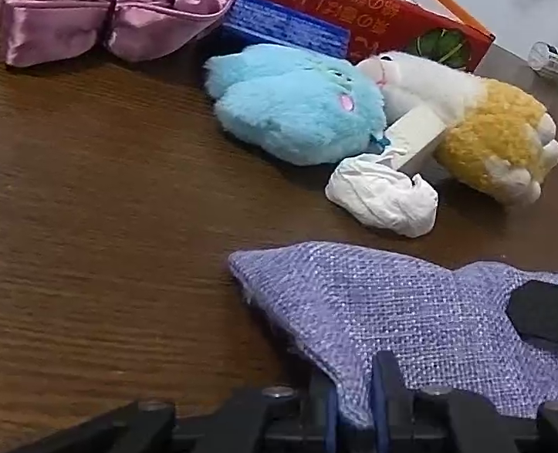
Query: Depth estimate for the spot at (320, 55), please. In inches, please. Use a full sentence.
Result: The spot at (320, 55) lies at roughly 11.4 inches from the camera.
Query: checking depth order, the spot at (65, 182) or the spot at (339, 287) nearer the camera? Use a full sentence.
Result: Comparing the spot at (65, 182) with the spot at (339, 287), the nearer to the camera is the spot at (339, 287).
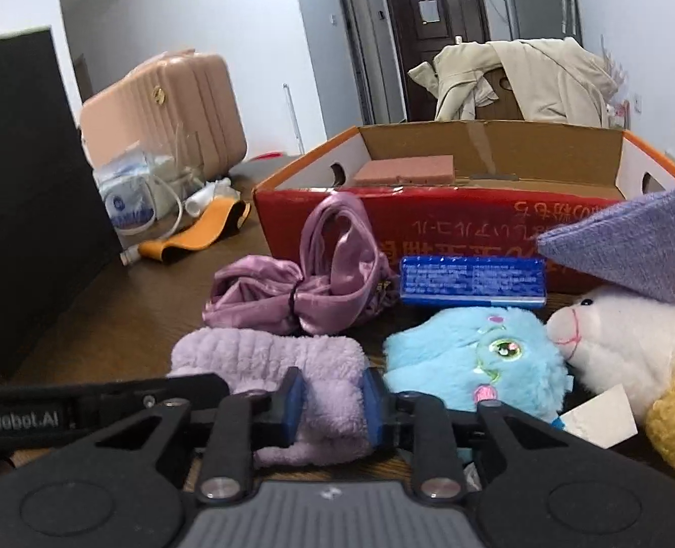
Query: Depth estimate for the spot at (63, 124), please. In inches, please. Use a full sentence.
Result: The spot at (63, 124) lies at roughly 13.1 inches from the camera.
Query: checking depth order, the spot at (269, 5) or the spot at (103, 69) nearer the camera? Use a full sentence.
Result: Comparing the spot at (269, 5) with the spot at (103, 69), the nearer to the camera is the spot at (269, 5).
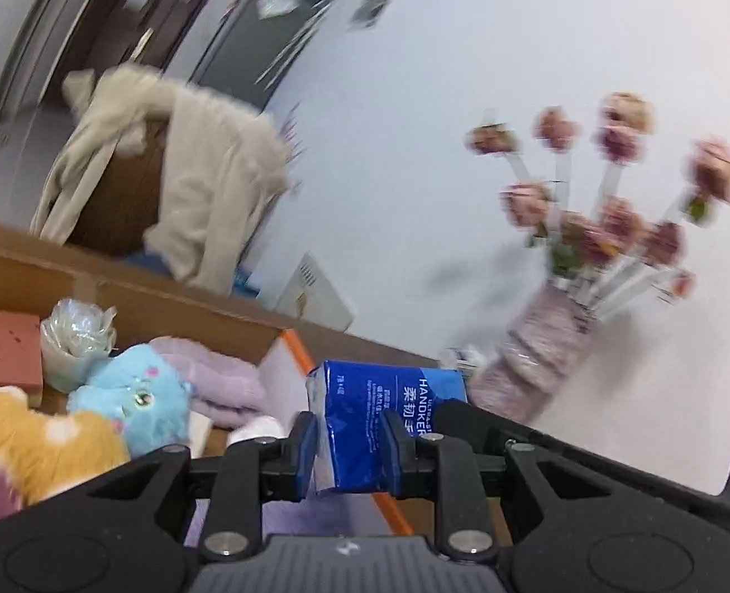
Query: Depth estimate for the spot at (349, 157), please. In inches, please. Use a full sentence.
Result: The spot at (349, 157) lies at roughly 58.4 inches from the camera.
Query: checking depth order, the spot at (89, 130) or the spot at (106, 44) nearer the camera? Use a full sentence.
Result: Comparing the spot at (89, 130) with the spot at (106, 44), the nearer to the camera is the spot at (89, 130).
